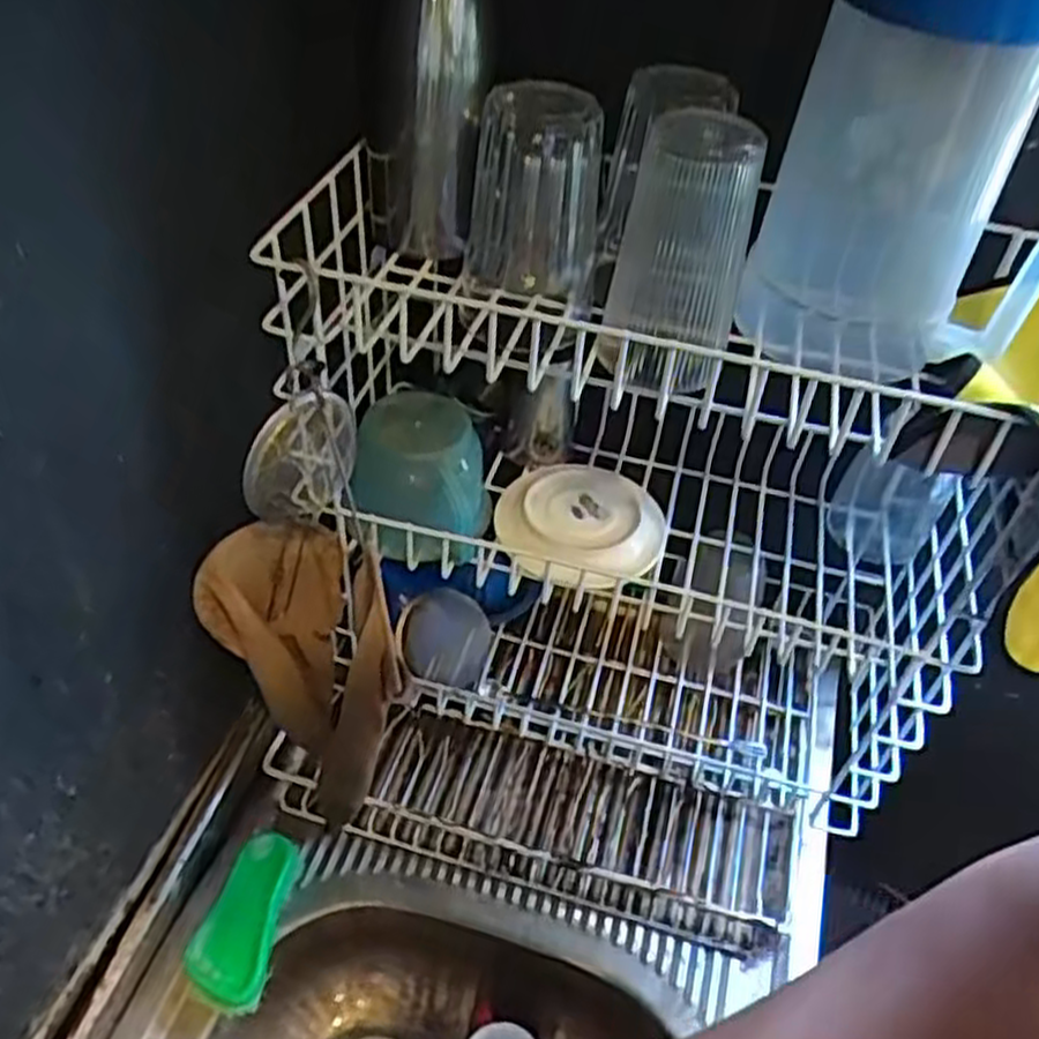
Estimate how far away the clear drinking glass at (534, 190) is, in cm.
54.3
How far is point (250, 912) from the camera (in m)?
0.66
